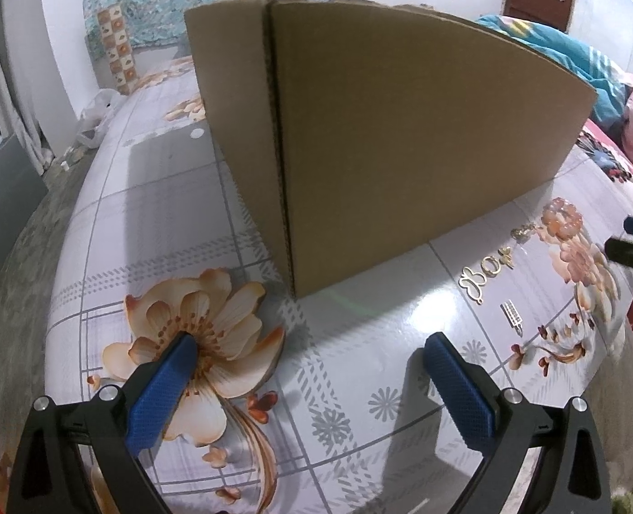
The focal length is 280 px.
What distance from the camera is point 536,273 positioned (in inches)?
5.44

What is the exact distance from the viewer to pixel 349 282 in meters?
0.133

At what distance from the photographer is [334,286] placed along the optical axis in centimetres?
13.2

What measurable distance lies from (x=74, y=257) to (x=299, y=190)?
169 mm

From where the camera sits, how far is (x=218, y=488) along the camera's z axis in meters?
0.075

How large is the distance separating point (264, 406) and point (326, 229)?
7.3 cm

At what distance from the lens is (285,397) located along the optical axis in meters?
0.102

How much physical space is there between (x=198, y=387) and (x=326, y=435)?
56 millimetres

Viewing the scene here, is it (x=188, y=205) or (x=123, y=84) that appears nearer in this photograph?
(x=188, y=205)

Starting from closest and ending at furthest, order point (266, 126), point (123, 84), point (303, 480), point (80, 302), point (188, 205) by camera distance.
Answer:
point (266, 126), point (303, 480), point (80, 302), point (188, 205), point (123, 84)

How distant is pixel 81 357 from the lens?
9.8cm

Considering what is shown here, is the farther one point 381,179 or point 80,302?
point 80,302

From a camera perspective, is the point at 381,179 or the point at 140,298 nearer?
the point at 381,179

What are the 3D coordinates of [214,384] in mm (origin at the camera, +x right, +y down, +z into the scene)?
(-42, 53, 102)

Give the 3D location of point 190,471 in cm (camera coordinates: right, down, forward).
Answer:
(-4.9, 8.5, 7.7)

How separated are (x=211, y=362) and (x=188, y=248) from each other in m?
0.066

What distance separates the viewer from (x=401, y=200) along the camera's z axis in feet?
0.325

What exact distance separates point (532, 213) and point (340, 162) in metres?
0.192

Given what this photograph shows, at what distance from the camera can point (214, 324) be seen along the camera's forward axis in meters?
0.118

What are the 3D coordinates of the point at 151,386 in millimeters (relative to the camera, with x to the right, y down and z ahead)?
(-50, 40, 68)

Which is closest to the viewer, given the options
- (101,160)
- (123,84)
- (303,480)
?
(303,480)

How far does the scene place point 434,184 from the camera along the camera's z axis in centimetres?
10.1

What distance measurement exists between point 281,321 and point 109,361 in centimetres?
8.8
